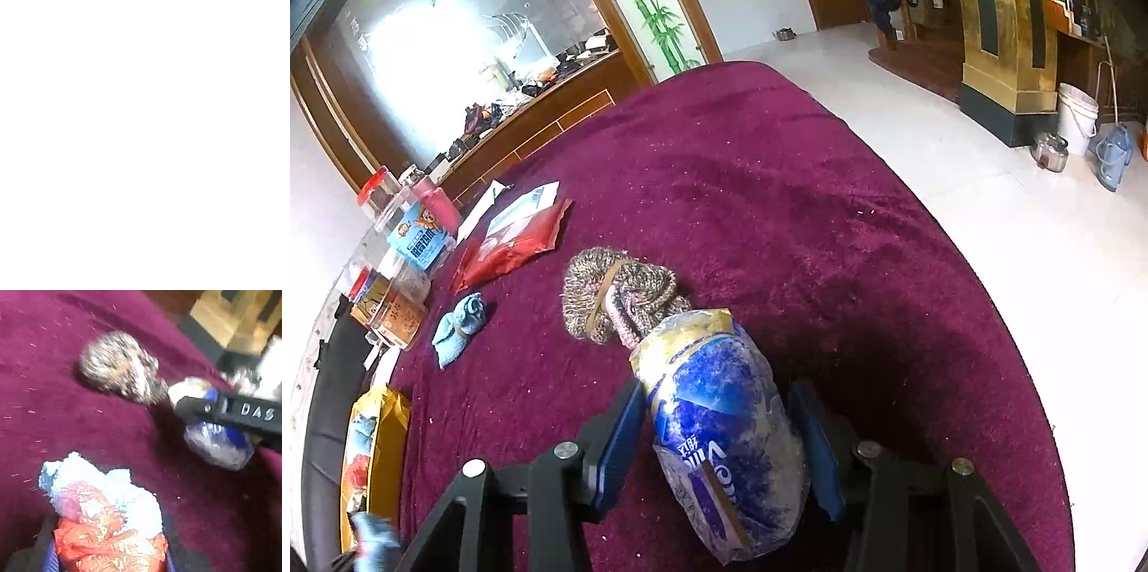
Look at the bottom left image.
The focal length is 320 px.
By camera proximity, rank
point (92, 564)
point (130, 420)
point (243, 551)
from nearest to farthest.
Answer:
point (92, 564), point (243, 551), point (130, 420)

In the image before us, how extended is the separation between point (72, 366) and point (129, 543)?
23.8cm

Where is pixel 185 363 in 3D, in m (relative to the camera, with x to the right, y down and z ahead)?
(0.056, -0.084, 0.388)

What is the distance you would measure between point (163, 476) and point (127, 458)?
0.107ft

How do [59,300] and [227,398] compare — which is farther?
[59,300]

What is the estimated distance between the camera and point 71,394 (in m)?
0.274

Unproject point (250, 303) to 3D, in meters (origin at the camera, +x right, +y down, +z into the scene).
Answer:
(0.715, -0.813, 1.843)

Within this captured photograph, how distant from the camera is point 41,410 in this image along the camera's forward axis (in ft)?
0.809

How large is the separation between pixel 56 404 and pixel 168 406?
0.116 metres

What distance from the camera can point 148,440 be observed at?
0.273 meters

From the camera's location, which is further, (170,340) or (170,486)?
(170,340)

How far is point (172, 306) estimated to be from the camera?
247.2 centimetres

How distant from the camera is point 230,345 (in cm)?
205.1

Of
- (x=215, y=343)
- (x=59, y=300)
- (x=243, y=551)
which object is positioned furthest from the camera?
(x=215, y=343)

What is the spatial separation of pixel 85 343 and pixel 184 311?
7.418 feet

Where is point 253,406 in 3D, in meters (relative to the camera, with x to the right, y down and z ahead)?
(0.068, -0.015, 0.184)

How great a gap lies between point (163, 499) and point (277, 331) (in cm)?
253.4

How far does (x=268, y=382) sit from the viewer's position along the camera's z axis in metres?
2.263

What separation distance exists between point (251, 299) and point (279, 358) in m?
0.597

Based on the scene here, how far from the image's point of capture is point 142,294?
0.525m

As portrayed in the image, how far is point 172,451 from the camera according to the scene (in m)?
0.275

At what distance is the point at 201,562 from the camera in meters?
0.090

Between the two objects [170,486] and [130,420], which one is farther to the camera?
[130,420]
